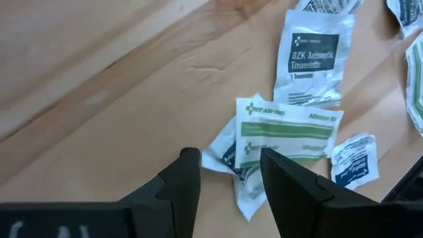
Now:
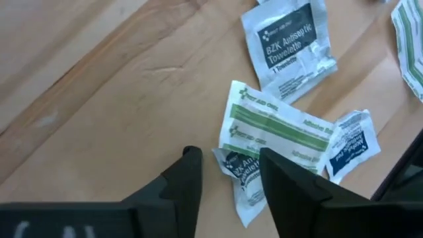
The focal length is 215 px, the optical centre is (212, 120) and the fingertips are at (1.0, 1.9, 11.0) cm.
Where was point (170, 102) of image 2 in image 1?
[203, 101]
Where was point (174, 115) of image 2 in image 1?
[204, 114]
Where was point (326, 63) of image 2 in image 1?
[333, 95]
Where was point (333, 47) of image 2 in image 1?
[345, 80]
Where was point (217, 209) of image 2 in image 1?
[217, 204]
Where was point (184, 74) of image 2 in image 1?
[223, 77]
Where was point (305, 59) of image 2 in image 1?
[318, 81]
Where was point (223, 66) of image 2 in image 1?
[256, 75]
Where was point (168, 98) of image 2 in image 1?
[203, 97]
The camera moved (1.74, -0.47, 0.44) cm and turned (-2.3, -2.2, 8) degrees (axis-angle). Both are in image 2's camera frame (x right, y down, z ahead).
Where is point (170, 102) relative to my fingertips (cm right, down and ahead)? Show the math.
Match in image 1: (203, 101)
Lens distortion: small
Corrected for the turn = (203, 101) rotated by (2.3, 2.2, -8) degrees = (208, 93)
Shift in x = 208 − 170 = 38 px
Pixels from centre = 208 − 212 = -4 px
Depth = (focal length × move right − pixels from centre × move ahead) ÷ shift = (215 × 1.74 − (-4) × 0.44) ÷ 38 = (374.1 − (-1.76)) ÷ 38 = 375.86 ÷ 38 = 9.9 cm
Right of the camera = (x − centre x) × depth ÷ focal length = (170 − 212) × 9.9 ÷ 215 = -1.9 cm
Down from the camera = (y − centre y) × depth ÷ focal length = (102 − 120) × 9.9 ÷ 215 = -0.8 cm
Offset = (right, down, depth) − fingertips = (-1.9, -0.8, 9.9) − (1.0, 1.9, 11.0) = (-2.9, -2.7, -1.1) cm
Between the fingers? no
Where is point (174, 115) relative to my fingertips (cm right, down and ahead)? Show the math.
Match in image 1: (204, 114)
Lens distortion: small
Corrected for the turn = (204, 114) rotated by (2.3, 2.2, -8) degrees = (211, 106)
Shift in x = 211 − 174 = 37 px
Pixels from centre = 211 − 212 = -1 px
Depth = (focal length × move right − pixels from centre × move ahead) ÷ shift = (215 × 1.74 − (-1) × 0.44) ÷ 37 = (374.1 − (-0.44)) ÷ 37 = 374.54 ÷ 37 = 10.1 cm
Right of the camera = (x − centre x) × depth ÷ focal length = (174 − 212) × 10.1 ÷ 215 = -1.8 cm
Down from the camera = (y − centre y) × depth ÷ focal length = (115 − 120) × 10.1 ÷ 215 = -0.2 cm
Offset = (right, down, depth) − fingertips = (-1.8, -0.2, 10.1) − (1.0, 1.9, 11.0) = (-2.8, -2.1, -0.9) cm
Between the fingers? no
